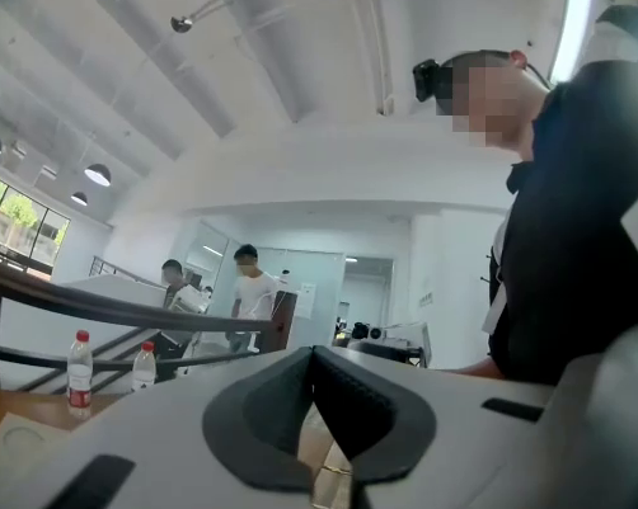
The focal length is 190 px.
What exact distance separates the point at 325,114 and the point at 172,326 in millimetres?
2839

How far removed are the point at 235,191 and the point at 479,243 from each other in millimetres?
2673

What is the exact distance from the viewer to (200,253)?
11.700 feet

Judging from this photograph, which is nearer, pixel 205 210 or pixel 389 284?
pixel 205 210

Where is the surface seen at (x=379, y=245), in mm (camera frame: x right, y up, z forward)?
(1118, 167, 3468)

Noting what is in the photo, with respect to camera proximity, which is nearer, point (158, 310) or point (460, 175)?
point (158, 310)

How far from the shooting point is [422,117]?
173.8 cm

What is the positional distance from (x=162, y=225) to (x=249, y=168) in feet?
7.79

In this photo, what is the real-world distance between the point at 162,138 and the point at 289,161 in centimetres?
316.7

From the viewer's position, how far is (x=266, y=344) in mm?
1438

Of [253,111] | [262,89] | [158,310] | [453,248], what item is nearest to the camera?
[158,310]

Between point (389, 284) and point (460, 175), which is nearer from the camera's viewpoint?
point (460, 175)

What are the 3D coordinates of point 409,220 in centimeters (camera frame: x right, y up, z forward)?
(171.1, 65.0, 340.6)

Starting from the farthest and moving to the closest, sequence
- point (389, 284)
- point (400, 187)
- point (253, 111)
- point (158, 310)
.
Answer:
point (389, 284) → point (253, 111) → point (400, 187) → point (158, 310)

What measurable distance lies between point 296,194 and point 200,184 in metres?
1.99

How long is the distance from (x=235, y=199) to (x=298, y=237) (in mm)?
1863

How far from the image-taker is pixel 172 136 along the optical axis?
286.8cm

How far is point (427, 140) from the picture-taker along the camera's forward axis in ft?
5.28

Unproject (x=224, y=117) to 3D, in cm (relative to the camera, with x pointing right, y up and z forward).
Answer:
(-156.1, 231.1, 260.4)

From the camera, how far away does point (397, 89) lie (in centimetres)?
160.8

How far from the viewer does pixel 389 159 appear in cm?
168.0

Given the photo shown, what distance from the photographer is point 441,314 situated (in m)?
1.25

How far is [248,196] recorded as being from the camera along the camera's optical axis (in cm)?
219.9
